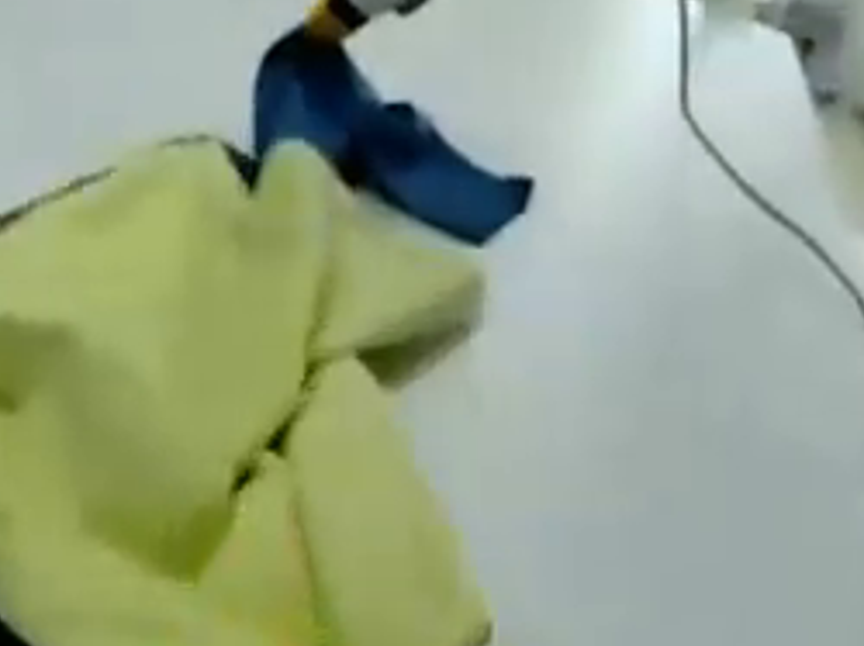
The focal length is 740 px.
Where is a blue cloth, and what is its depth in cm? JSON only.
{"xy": [316, 101], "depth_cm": 41.4}
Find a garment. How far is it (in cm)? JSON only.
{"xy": [88, 499], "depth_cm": 19.0}
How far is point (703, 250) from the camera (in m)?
0.425
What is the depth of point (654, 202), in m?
0.470
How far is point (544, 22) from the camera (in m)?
0.908
